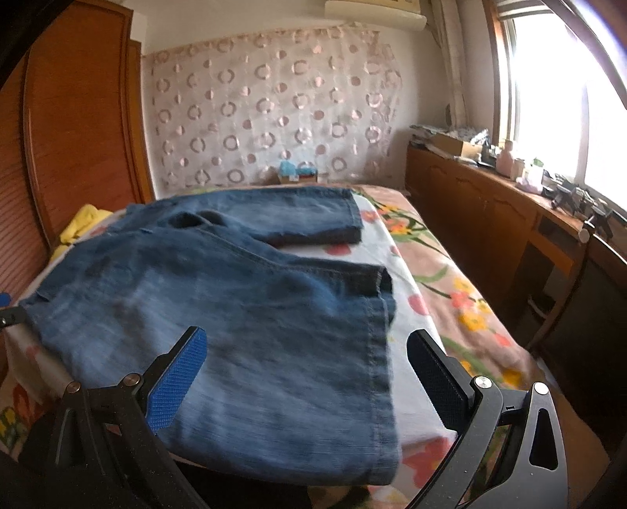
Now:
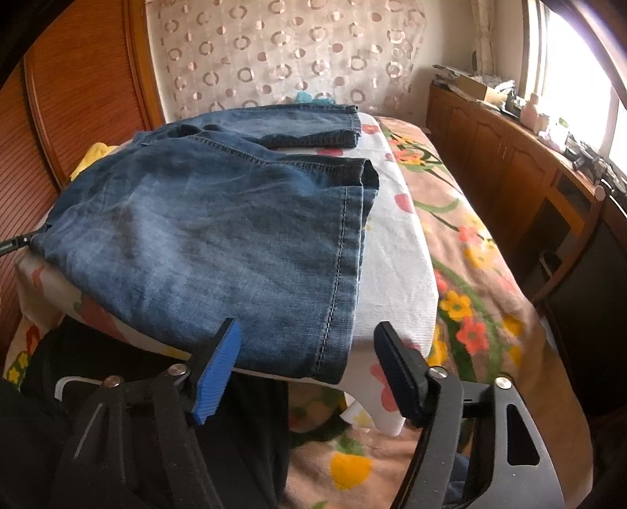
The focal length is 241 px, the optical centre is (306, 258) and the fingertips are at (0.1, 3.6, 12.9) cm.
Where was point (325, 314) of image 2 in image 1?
[374, 432]
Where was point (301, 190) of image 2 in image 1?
[327, 308]
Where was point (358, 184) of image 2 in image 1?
[377, 293]
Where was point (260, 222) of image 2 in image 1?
[290, 344]
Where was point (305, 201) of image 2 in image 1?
[333, 322]
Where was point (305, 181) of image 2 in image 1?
[325, 293]
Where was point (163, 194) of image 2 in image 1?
[172, 296]
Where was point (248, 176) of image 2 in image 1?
[264, 284]
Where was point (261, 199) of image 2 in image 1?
[287, 317]
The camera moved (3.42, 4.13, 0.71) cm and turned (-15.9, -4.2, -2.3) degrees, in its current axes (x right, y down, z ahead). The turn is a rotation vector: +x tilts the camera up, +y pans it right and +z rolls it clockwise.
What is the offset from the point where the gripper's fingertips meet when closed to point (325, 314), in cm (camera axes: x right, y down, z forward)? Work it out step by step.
Same point in image 1: (374, 432)
Lens distortion: too large to triangulate
Estimated depth ≈ 12.5 cm
Right of the camera = (x - centre x) * depth / focal length = (325 - 306) * 12.5 / 241 = 1.0 cm
Down from the camera = (y - centre y) * depth / focal length = (314 - 258) * 12.5 / 241 = 2.9 cm
From the fingertips = (right, down, depth) - fingertips = (1.0, 2.9, 12.5) - (0.1, 3.6, 12.9) = (0.9, -0.7, -0.4) cm
Between the fingers? yes
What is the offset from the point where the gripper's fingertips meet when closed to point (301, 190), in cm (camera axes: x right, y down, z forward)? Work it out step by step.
Same point in image 1: (327, 308)
Lens distortion: small
Corrected for the turn = (327, 308) rotated by (15.9, 4.2, 2.3) degrees = (344, 242)
Parallax in y = 242 - 190 = 52 px
Pixels from centre = 242 - 258 = -16 px
Depth = (focal length * move down - pixels from centre * move ahead) / parallax = (241 * 4.13 - (-16) * 0.71) / 52 = (995.33 - (-11.36)) / 52 = 1006.69 / 52 = 19.4 cm
Right of the camera = (x - centre x) * depth / focal length = (301 - 306) * 19.4 / 241 = -0.4 cm
Down from the camera = (y - centre y) * depth / focal length = (190 - 258) * 19.4 / 241 = -5.5 cm
From the fingertips = (right, down, depth) - fingertips = (-0.4, -5.5, 19.4) - (0.1, 3.6, 12.9) = (-0.5, -9.1, 6.5) cm
Between the fingers? no
